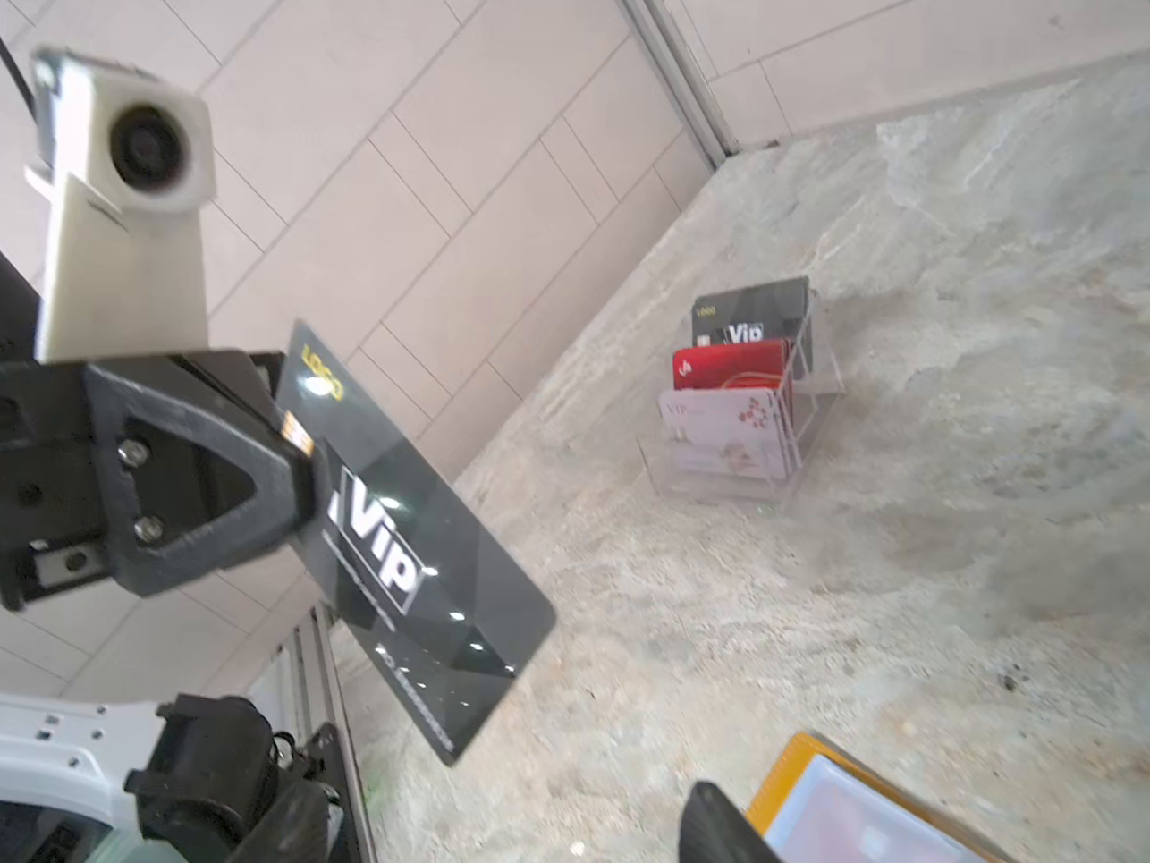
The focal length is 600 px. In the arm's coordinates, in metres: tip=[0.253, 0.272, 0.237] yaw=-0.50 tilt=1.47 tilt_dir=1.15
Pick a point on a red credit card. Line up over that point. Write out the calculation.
Red credit card: at (739, 362)
Going straight down, the gripper lands: below the image
Offset right in the image ~ 0.083 m
Offset up in the image ~ 0.312 m
Image right, in the arm's axes = (cos(yaw), sin(yaw)) = (cos(-0.50), sin(-0.50)) = (0.878, -0.479)
Image up, in the arm's axes = (-sin(yaw), cos(yaw)) = (0.479, 0.878)
Move = offset right * image right + offset up * image up = 0.083 * (0.878, -0.479) + 0.312 * (0.479, 0.878) = (0.222, 0.234) m
Goal = tip + move = (0.253, 0.272) + (0.222, 0.234) = (0.475, 0.506) m
Distance to move = sqrt(0.222**2 + 0.234**2) = 0.323 m
Lined up already (within 0.02 m)? 0.323 >= 0.02, so no
